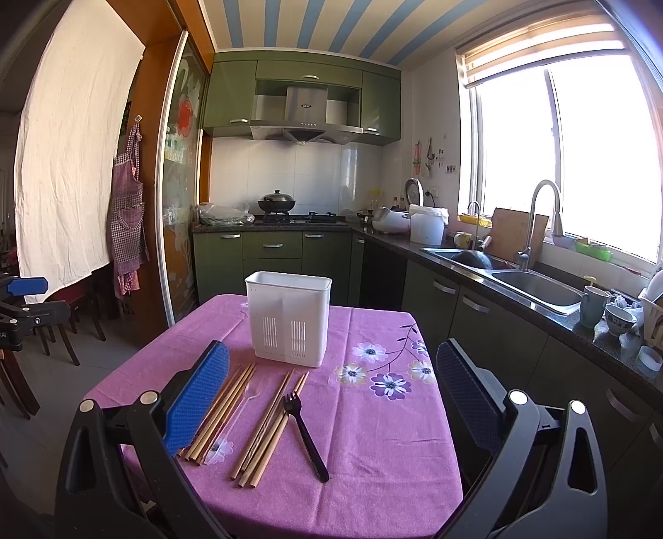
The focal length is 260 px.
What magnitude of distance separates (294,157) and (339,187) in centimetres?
54.6

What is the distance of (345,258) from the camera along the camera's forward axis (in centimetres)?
210.0

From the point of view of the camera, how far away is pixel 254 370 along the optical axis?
42.6 cm

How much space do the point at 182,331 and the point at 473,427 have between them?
608 mm

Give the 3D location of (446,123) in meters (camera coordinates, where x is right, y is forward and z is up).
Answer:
(0.878, 1.525, 1.126)

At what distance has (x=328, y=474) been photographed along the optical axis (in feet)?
0.77

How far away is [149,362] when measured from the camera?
393 millimetres

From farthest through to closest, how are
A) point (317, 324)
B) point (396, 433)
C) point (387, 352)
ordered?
1. point (387, 352)
2. point (317, 324)
3. point (396, 433)

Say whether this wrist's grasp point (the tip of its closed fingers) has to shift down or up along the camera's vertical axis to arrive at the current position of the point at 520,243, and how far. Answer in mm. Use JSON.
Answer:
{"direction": "up", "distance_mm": 188}

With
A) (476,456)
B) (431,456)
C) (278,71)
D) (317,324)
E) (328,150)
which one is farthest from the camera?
(328,150)

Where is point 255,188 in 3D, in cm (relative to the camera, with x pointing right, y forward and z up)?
(-71.0, 228.1, 81.6)

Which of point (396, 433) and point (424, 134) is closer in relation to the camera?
point (396, 433)

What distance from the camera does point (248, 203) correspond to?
2304 millimetres

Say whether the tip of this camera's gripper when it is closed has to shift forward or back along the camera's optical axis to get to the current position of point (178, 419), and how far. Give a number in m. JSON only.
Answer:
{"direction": "back", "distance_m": 0.064}

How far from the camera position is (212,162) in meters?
2.11

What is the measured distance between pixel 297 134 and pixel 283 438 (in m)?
2.23

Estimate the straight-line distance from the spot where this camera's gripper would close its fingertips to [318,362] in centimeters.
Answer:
34.1

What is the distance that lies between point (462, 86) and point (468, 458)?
2199 millimetres

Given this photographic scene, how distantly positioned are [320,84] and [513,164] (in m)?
1.69

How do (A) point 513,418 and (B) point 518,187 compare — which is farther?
(B) point 518,187

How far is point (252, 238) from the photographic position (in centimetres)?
189.0

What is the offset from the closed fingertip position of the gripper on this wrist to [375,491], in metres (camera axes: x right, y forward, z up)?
(0.052, 0.082, -0.214)

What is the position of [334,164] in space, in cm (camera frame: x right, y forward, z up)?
(4.9, 239.4, 109.2)

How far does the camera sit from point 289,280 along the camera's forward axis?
1.522ft

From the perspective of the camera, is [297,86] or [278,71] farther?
[297,86]

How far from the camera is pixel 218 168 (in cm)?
214.6

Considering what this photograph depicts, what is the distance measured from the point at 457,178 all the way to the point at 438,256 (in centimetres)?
83.7
